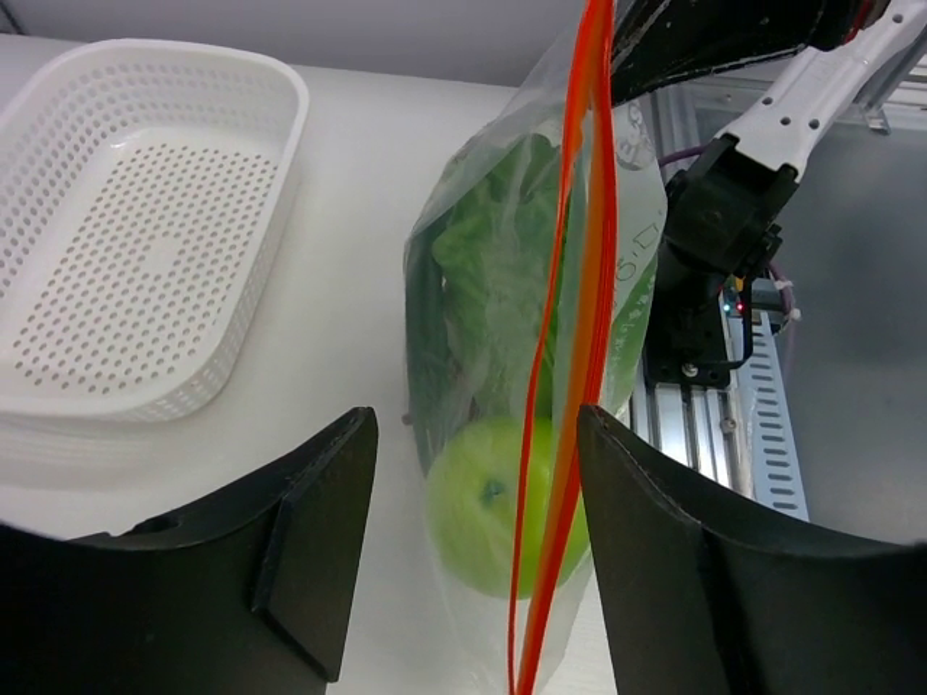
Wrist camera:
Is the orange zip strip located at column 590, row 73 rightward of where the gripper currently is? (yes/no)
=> yes
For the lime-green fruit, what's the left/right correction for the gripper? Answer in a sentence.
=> For the fingers to line up with the lime-green fruit, the hand should shift 1mm to the left.
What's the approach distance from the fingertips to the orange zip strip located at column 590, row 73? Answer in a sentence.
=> Only counting the approach direction, the orange zip strip located at column 590, row 73 is forward of the fingertip plane by 70mm.
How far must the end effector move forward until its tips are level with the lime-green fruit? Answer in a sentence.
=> The forward offset of the lime-green fruit from the gripper's fingertips along the gripper's axis is 18mm.
